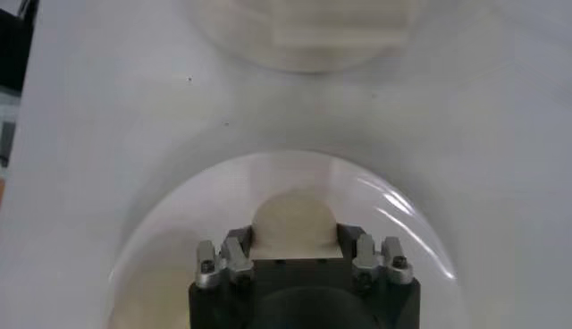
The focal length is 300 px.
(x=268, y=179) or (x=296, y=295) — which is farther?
(x=268, y=179)

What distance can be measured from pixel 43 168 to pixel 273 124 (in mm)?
226

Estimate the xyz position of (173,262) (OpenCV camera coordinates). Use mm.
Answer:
(-103, 83, 264)

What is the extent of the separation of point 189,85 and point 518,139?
350 millimetres

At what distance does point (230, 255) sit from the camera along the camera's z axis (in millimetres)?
163

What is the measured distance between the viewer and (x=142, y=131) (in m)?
0.291

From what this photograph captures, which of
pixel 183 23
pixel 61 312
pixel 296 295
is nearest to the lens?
pixel 296 295

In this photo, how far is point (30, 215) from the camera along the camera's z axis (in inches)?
10.83

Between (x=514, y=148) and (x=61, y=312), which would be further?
(x=514, y=148)

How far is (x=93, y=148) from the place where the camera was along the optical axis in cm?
28.6

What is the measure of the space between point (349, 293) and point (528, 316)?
0.897 ft

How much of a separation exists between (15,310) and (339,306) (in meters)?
0.310

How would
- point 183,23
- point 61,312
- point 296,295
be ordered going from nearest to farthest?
point 296,295
point 61,312
point 183,23

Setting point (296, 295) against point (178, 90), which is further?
point (178, 90)

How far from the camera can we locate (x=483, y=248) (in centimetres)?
29.3

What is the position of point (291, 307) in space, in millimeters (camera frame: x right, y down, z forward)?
(2, 58, 123)

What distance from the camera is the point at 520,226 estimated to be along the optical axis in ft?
0.976

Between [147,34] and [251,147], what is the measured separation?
6.35 inches

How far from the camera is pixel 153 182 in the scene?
28.5 centimetres

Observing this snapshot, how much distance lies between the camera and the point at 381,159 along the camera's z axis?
0.300 m

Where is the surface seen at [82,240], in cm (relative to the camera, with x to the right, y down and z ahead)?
(-19.3, 6.7, 27.5)

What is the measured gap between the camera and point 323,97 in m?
0.305

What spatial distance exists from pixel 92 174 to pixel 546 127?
0.471 metres
